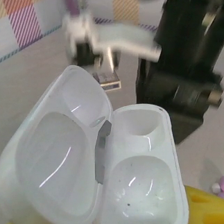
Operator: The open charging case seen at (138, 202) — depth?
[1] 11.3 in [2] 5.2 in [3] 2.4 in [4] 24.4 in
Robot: 3
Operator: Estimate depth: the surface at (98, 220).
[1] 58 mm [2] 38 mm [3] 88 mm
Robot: 1
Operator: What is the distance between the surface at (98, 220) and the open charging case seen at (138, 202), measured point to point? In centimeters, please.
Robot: 0.9 cm.
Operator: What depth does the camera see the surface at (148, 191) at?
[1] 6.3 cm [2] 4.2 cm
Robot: 1
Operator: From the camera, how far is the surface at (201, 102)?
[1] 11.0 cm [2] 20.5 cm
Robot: 2
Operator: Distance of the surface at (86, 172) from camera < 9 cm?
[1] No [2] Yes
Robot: 2
